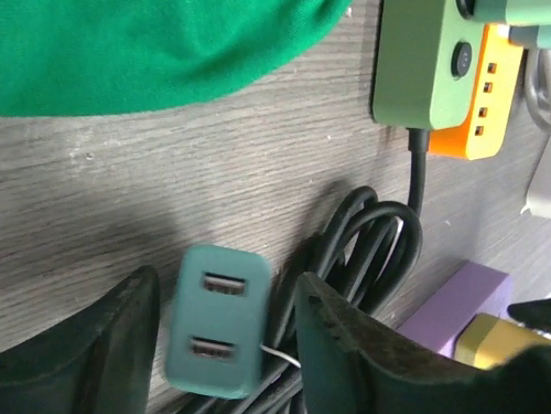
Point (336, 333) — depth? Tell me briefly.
It's about 0.092 m away.
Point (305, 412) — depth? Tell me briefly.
It's about 0.107 m away.
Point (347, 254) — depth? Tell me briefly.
It's about 0.237 m away.
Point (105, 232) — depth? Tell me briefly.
It's about 0.143 m away.
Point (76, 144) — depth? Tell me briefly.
It's about 0.130 m away.
